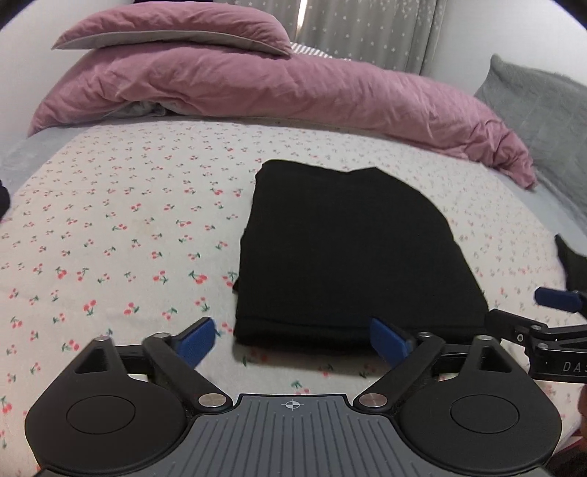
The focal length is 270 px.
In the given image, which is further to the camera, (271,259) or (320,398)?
(271,259)

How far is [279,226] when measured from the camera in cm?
24.0

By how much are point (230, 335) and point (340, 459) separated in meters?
0.165

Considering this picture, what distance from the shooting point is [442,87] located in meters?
0.687

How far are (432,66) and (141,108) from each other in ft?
7.838

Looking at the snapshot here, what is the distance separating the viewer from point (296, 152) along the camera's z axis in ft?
1.537

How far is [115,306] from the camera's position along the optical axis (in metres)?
0.191

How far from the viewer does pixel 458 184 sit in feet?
1.767

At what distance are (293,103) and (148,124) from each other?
1.096 ft

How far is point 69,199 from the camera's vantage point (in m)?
0.279

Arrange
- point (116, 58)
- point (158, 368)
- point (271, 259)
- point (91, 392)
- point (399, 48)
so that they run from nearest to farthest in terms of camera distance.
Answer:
point (91, 392) → point (158, 368) → point (271, 259) → point (116, 58) → point (399, 48)

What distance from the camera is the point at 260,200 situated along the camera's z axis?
0.264 meters

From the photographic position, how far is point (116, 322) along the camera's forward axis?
18.1cm

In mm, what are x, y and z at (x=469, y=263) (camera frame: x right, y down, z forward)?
(231, 11, 309)

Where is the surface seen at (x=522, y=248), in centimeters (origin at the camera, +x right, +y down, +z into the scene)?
(42.3, -1.2, 37.8)

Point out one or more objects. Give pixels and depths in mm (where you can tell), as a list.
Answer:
- pink duvet [275, 87]: 523 mm
- black pants [352, 250]: 239 mm
- grey cushion [542, 106]
- cherry-print sheet [128, 228]: 262 mm

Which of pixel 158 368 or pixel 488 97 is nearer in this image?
pixel 158 368

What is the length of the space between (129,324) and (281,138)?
44.9 centimetres
